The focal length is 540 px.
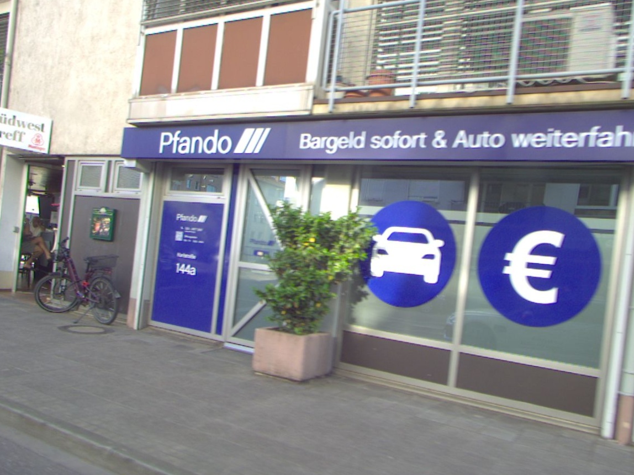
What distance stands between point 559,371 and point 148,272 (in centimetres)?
581

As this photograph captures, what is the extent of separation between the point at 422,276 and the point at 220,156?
298 cm

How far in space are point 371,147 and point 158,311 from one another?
4.21 meters

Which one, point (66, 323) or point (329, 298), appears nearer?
point (329, 298)

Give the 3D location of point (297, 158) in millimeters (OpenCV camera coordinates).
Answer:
(-229, -897, 6486)

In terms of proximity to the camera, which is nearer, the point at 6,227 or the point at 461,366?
the point at 461,366

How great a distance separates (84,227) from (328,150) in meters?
5.01

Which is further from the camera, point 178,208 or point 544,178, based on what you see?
point 178,208

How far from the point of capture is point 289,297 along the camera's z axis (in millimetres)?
5973

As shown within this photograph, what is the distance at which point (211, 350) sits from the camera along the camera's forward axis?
727 centimetres

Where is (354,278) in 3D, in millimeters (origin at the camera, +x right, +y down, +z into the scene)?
(482, 502, 6929)

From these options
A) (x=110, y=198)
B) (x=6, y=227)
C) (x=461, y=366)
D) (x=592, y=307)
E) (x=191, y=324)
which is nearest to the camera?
(x=592, y=307)

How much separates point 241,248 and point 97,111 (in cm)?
379

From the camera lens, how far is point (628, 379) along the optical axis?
16.2 ft

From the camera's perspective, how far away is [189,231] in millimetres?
8005

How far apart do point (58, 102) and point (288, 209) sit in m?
5.64

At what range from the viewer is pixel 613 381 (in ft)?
16.5

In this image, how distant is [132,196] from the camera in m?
8.62

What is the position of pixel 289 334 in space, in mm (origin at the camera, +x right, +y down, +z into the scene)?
(-333, 1110, 6407)

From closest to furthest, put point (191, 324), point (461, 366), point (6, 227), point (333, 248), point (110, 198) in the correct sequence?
point (461, 366) → point (333, 248) → point (191, 324) → point (110, 198) → point (6, 227)

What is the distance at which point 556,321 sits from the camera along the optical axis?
5456 mm

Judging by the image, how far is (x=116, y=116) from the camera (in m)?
8.91

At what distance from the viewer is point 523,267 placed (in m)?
5.69
